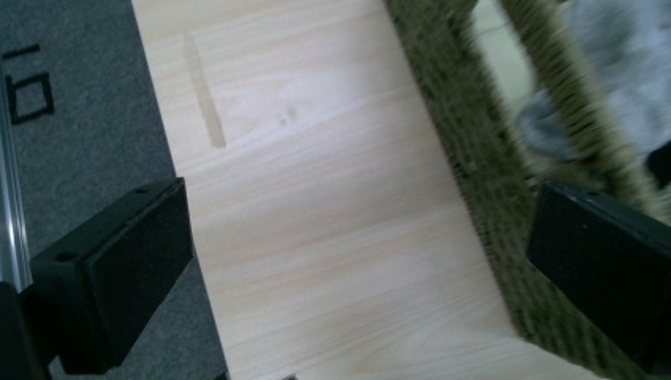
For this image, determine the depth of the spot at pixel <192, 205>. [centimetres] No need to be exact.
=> 22 centimetres
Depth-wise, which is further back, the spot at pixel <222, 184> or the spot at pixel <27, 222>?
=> the spot at pixel <27, 222>
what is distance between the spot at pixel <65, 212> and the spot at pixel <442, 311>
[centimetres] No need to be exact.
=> 97 centimetres
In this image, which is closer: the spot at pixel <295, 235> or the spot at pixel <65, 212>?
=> the spot at pixel <295, 235>
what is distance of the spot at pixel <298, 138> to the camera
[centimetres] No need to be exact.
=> 23 centimetres
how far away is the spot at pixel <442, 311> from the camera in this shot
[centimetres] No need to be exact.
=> 21 centimetres
